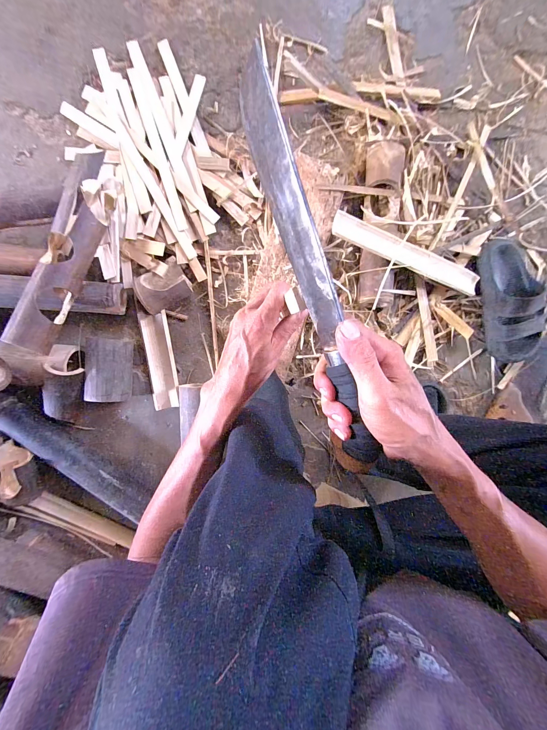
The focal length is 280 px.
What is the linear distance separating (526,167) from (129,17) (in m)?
0.867

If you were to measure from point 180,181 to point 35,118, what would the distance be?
334 mm

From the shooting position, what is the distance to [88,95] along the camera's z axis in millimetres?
576

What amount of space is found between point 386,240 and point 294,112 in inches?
13.31

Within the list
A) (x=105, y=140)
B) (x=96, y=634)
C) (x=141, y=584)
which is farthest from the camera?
(x=105, y=140)

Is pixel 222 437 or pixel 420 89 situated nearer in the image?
pixel 222 437

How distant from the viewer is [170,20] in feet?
1.899

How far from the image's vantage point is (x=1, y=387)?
0.525 metres

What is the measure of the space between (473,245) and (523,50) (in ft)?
1.329

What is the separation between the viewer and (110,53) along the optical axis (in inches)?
22.39

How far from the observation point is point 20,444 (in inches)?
23.37

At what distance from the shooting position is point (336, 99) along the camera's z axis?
562mm

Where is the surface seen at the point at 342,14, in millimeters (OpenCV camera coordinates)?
(140, -707, 576)

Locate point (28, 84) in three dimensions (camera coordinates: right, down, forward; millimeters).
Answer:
(-499, -571, 581)

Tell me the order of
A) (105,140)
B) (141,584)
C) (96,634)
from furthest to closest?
(105,140) > (141,584) > (96,634)

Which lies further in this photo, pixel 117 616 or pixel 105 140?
pixel 105 140

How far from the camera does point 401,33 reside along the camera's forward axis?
1.877ft

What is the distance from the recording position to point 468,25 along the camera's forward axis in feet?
1.896

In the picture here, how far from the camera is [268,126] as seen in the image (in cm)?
19.2

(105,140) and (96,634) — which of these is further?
(105,140)

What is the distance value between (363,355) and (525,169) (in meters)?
0.718

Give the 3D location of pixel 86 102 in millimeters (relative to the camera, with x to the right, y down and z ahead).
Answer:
(-381, -535, 581)
